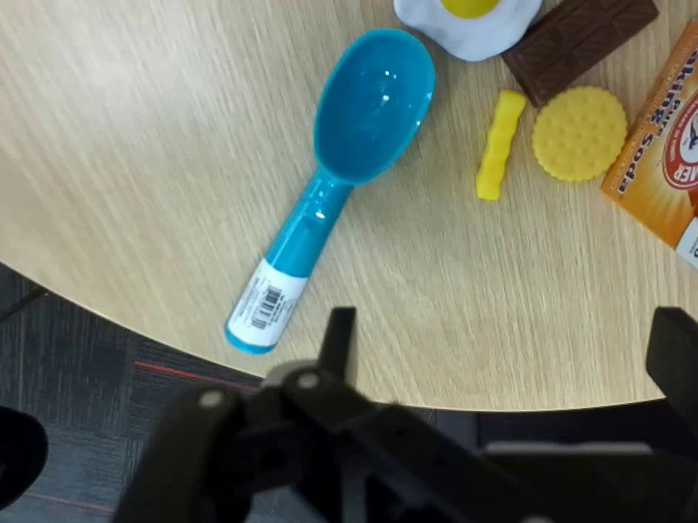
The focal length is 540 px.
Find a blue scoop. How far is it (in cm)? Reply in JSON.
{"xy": [373, 102], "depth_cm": 25.3}
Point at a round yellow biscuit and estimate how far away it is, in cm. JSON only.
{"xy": [580, 133], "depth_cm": 27.2}
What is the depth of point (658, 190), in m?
0.23
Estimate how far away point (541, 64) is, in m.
0.26
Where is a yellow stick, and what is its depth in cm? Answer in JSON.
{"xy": [500, 146], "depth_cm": 26.9}
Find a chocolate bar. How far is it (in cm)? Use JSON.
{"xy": [577, 43], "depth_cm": 25.4}
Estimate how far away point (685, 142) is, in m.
0.22
